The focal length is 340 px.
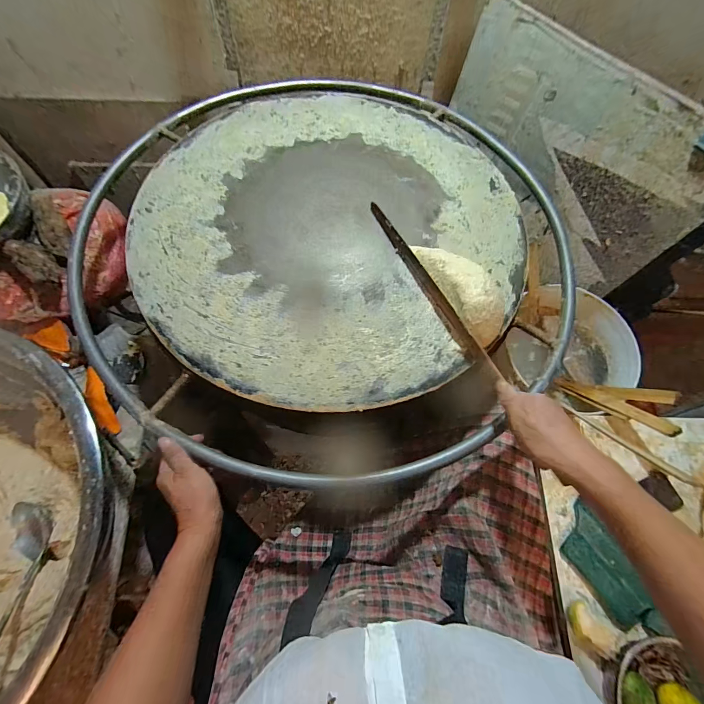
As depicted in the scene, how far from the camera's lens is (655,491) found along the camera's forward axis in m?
0.61

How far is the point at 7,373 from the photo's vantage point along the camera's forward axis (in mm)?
598

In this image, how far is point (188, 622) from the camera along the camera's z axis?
33.4cm

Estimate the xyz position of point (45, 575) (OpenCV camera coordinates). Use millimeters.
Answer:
(-463, 337, 514)

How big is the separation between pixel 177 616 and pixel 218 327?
327 mm

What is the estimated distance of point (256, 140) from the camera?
2.045 ft

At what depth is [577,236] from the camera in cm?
81.7

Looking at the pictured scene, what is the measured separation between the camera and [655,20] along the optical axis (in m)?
0.77

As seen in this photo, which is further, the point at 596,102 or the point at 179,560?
the point at 596,102

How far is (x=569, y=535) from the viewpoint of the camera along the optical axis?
57.1 centimetres

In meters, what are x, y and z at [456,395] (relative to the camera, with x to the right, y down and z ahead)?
(0.189, 0.079, 0.617)

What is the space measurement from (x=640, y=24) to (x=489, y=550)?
1.16 m

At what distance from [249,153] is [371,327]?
404mm

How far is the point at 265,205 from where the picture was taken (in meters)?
0.56

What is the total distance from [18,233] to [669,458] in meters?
1.30

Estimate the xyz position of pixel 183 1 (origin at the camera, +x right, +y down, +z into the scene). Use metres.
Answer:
(-0.337, -0.700, 0.679)

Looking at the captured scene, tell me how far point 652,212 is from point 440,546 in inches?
30.37

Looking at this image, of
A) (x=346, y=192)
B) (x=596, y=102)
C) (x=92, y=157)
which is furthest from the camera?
(x=92, y=157)

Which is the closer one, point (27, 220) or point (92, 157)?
point (27, 220)

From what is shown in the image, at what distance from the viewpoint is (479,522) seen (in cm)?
47.0

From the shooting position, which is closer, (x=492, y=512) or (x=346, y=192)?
(x=492, y=512)

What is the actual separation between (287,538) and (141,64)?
1.05 metres

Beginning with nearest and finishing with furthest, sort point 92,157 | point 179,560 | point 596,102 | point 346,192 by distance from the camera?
1. point 179,560
2. point 346,192
3. point 596,102
4. point 92,157
